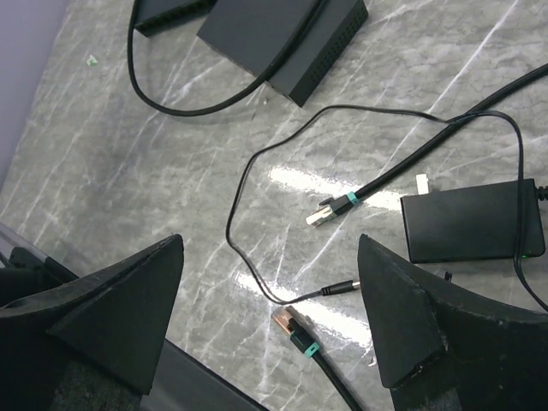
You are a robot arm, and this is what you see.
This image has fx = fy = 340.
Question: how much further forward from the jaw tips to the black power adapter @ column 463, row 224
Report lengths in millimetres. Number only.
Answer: 38

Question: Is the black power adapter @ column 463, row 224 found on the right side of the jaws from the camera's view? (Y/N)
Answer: Y

